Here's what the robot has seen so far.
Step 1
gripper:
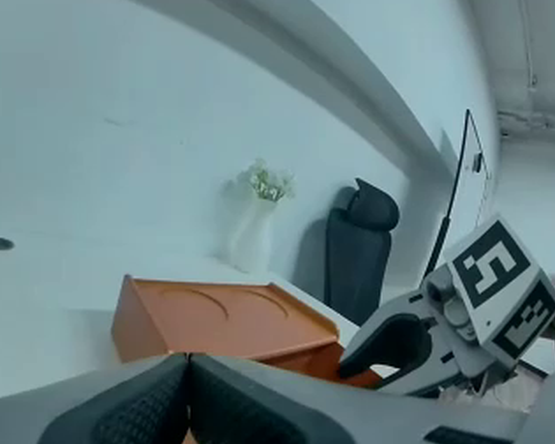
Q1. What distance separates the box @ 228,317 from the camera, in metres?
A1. 0.301 m

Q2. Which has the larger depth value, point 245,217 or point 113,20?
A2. point 245,217

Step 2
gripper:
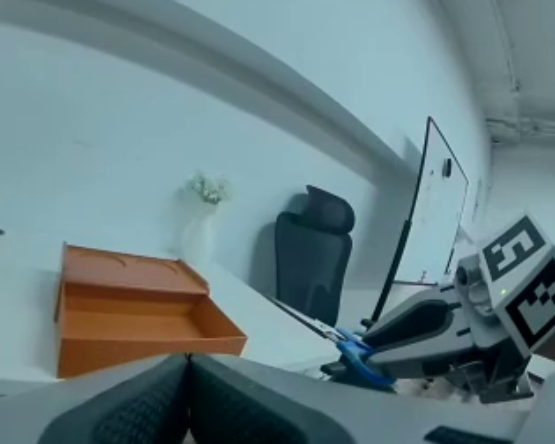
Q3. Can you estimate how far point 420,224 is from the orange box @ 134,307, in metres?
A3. 1.744 m

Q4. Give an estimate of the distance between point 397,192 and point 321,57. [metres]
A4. 1.356 m

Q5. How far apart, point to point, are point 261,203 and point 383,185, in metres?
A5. 1.118 m

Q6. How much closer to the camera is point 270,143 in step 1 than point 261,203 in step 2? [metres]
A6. 0.329 m

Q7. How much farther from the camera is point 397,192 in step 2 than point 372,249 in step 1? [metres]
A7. 0.819 m

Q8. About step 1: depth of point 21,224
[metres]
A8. 0.410 m

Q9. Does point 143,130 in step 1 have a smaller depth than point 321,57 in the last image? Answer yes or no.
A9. yes

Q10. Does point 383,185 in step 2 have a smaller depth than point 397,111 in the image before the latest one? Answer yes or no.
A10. no

